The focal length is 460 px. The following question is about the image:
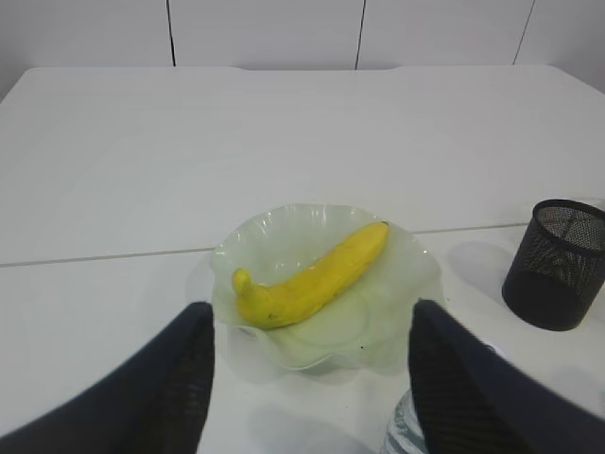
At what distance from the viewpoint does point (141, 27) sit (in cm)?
93.2

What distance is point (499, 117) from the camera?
2.905ft

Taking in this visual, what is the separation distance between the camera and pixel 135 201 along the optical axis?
59.6 cm

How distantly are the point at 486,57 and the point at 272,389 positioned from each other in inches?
39.61

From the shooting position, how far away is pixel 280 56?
102.1 centimetres

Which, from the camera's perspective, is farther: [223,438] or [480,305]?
[480,305]

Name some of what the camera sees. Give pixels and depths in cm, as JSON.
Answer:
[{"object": "translucent pale green ruffled plate", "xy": [416, 285], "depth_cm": 45.2}]

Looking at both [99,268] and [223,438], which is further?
[99,268]

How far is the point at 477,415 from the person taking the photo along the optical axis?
78 millimetres

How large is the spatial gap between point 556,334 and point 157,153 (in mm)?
563

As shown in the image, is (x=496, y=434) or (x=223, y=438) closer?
(x=496, y=434)

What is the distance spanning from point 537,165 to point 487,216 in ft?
0.64

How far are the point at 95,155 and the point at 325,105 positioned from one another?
16.42 inches

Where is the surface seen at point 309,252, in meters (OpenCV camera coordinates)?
(0.007, 0.044, 0.507)

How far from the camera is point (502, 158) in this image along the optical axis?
75.5 centimetres

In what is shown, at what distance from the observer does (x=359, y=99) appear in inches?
36.01

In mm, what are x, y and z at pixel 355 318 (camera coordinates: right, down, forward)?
(52, 105, 456)

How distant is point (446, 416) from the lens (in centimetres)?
9.4
